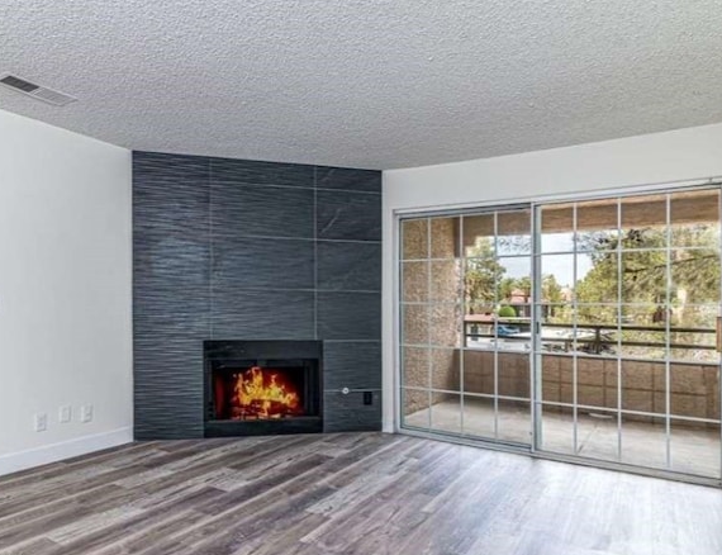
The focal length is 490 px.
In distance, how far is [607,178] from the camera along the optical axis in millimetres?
3685

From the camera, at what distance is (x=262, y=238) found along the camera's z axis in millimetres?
4327

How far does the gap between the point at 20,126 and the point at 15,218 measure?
649 mm

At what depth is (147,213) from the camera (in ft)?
13.4

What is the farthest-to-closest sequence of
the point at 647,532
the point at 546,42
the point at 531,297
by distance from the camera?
1. the point at 531,297
2. the point at 647,532
3. the point at 546,42

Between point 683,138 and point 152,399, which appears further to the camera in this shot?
point 152,399

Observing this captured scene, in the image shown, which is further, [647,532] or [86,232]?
[86,232]

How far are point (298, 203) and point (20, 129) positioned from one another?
2137mm

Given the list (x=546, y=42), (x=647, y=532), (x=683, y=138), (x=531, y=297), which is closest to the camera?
(x=546, y=42)

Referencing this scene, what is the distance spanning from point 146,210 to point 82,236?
54cm

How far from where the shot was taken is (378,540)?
99.4 inches

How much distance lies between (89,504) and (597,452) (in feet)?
11.7

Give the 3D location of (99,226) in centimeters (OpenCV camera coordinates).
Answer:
(-211, -41, 388)

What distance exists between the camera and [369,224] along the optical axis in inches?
182

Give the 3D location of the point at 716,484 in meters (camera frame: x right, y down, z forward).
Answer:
(2.36, 1.38, 3.34)

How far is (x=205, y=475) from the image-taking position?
3333mm

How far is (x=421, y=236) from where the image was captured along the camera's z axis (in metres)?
4.65

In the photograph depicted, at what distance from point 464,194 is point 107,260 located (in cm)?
305

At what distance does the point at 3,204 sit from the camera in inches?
128

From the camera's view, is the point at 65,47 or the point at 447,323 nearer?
the point at 65,47

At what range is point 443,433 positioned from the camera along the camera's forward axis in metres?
4.40

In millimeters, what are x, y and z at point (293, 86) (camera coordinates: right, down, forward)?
(-382, -1073, 2715)

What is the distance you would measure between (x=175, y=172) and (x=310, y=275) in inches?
57.9
